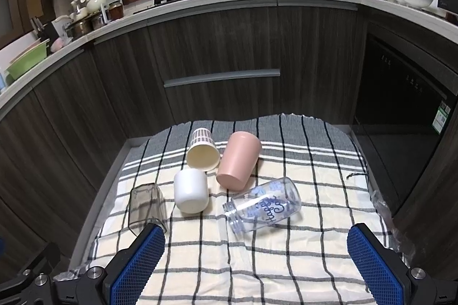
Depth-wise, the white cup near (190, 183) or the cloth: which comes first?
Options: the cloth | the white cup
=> the cloth
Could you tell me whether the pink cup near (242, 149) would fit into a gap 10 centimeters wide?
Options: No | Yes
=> Yes
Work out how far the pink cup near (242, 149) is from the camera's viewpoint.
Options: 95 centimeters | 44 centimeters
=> 44 centimeters
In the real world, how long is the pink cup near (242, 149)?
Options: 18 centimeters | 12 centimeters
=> 12 centimeters
